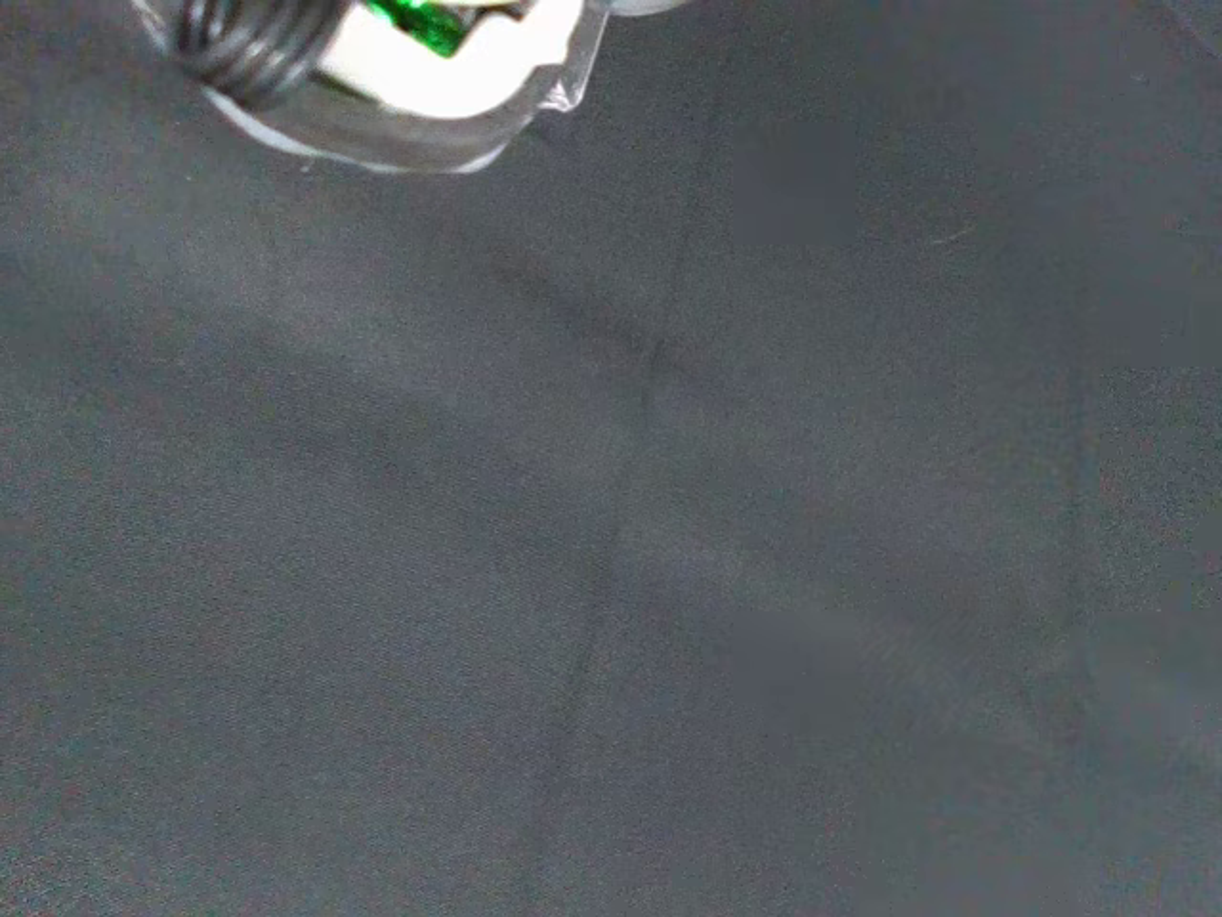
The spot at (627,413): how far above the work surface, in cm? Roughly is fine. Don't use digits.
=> Zero centimetres.
